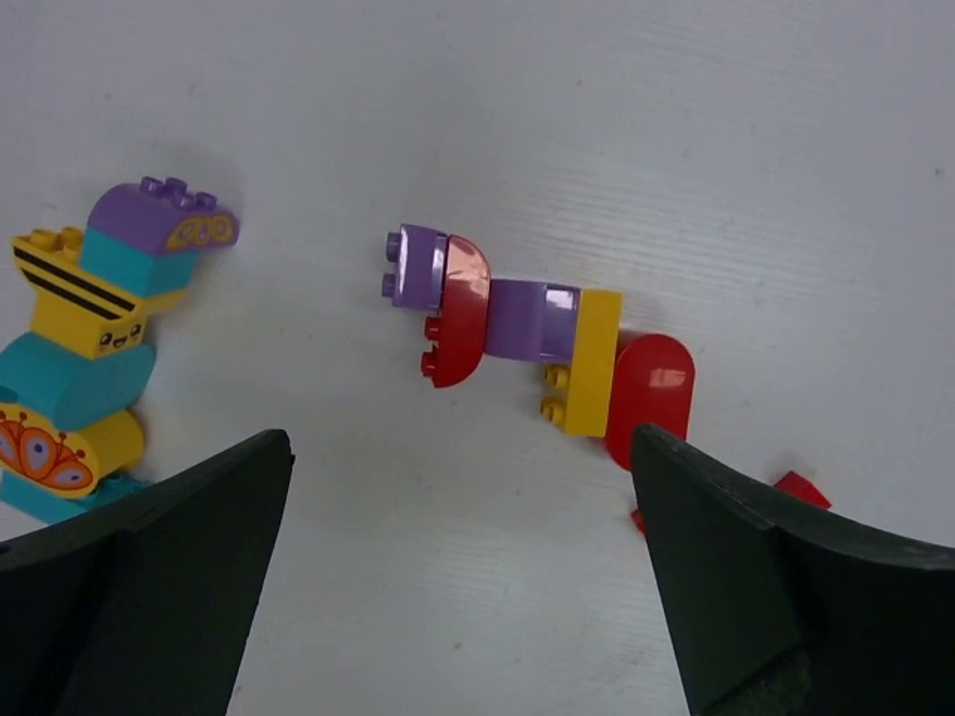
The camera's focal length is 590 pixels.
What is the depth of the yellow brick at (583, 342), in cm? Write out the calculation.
True size ≈ 6.3 cm
Edge pixels: (571, 435), (590, 290)
Size in pixels = √((590 − 571)² + (435 − 290)²) = 146 px
Distance = focal length × true size ÷ size in pixels = 590 × 6.3 ÷ 146 = 25.5 cm
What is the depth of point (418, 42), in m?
0.283
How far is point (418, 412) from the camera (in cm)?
30.2
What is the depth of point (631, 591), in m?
0.305
